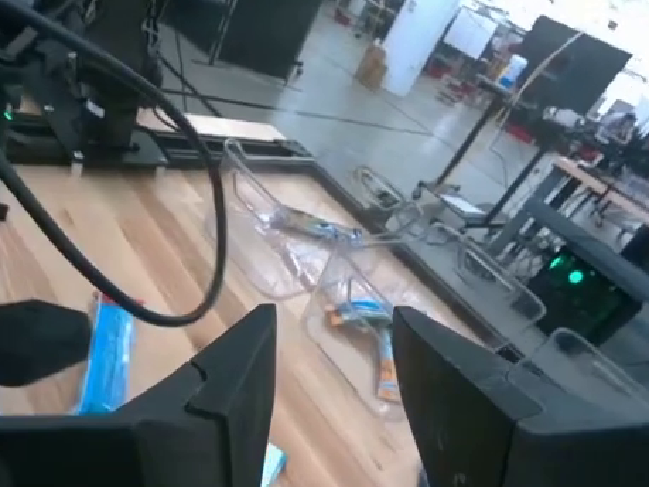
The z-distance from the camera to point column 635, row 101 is 334.7 cm.
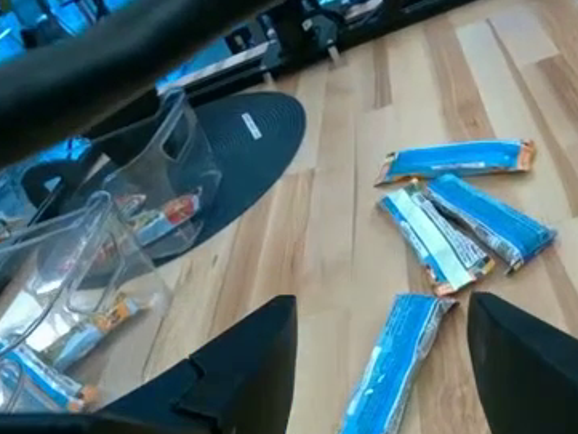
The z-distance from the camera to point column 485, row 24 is 62.2 cm.
